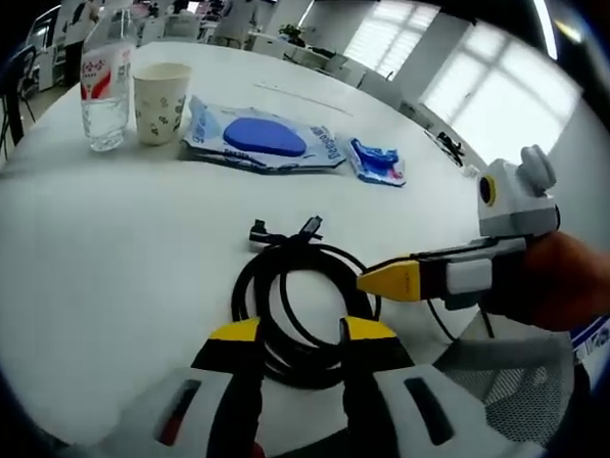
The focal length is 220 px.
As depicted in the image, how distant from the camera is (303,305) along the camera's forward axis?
155 mm

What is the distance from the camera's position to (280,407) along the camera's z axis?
101 millimetres

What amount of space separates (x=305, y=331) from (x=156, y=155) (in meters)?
0.214

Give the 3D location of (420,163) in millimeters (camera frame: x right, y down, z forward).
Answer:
(351, -198, 565)

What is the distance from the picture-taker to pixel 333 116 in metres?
0.461

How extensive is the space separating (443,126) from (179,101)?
2936 millimetres

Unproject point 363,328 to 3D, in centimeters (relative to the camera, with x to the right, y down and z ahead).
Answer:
(2.8, 4.8, 9.4)

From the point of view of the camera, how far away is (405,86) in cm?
247.0

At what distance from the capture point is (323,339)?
14.4cm

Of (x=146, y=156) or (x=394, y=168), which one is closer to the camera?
(x=146, y=156)

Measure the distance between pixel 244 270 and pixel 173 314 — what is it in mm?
59

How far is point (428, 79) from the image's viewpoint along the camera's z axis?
2.100 m

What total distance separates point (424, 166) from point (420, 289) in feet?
1.922

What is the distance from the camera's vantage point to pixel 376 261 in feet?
0.711

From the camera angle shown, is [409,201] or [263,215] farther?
[409,201]

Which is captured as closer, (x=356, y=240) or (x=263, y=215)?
(x=263, y=215)

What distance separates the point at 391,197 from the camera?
32.2 centimetres
